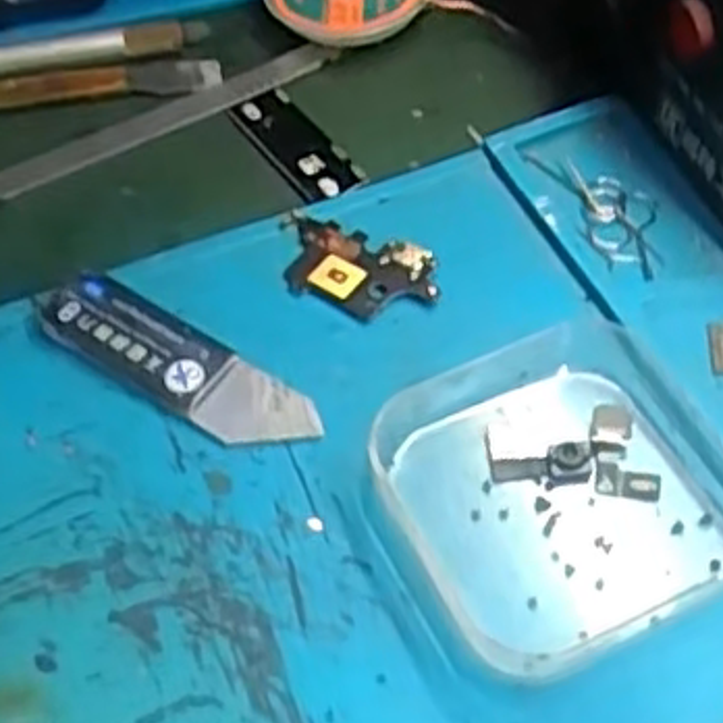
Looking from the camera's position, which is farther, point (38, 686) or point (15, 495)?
point (15, 495)

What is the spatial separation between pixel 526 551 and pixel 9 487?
105 mm

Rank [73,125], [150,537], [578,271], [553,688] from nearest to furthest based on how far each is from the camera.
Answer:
[553,688]
[150,537]
[578,271]
[73,125]

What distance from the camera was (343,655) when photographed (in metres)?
0.218

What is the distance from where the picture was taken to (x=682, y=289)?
0.264 m

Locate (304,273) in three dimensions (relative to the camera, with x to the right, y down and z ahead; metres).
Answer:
(-0.013, -0.020, 0.272)

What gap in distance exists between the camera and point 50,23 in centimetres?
32.1

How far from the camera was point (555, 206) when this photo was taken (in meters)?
0.281

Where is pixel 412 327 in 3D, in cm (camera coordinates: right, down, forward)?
(1.1, -0.8, 26.3)

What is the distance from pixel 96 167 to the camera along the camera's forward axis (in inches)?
11.78

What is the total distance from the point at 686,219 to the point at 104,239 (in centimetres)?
13.6

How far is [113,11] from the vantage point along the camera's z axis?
32.5 centimetres

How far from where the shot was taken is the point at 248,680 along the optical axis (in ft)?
0.708

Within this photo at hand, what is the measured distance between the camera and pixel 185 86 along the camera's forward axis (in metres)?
0.314

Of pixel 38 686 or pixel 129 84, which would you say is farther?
pixel 129 84

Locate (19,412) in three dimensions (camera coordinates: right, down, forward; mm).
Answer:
(-72, 11, 253)

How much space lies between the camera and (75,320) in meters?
0.262

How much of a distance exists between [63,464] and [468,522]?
0.274ft

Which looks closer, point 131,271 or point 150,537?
point 150,537

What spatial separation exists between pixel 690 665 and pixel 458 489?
0.055 metres

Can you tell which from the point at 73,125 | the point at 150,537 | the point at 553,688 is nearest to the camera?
the point at 553,688

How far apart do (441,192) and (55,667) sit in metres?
0.142
